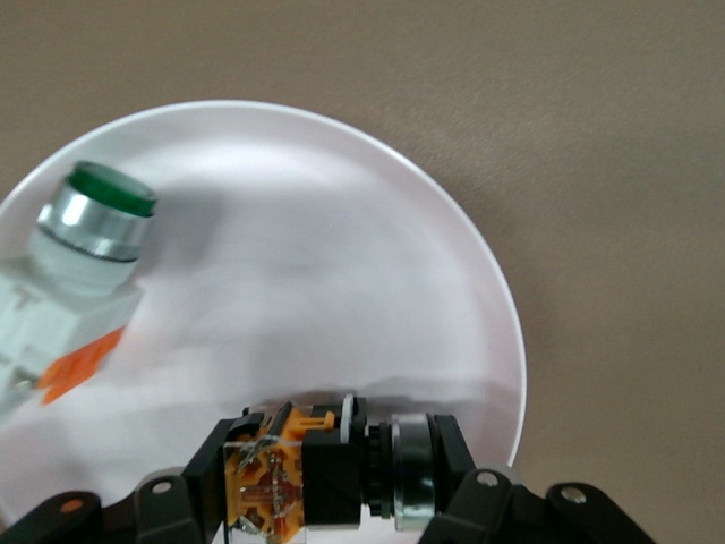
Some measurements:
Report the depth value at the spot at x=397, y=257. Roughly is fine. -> 15 centimetres.
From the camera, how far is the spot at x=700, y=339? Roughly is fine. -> 16 centimetres.
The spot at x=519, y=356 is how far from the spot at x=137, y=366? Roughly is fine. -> 13 centimetres.
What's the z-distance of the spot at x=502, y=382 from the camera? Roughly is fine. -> 15 centimetres.
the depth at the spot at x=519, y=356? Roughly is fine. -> 14 centimetres.
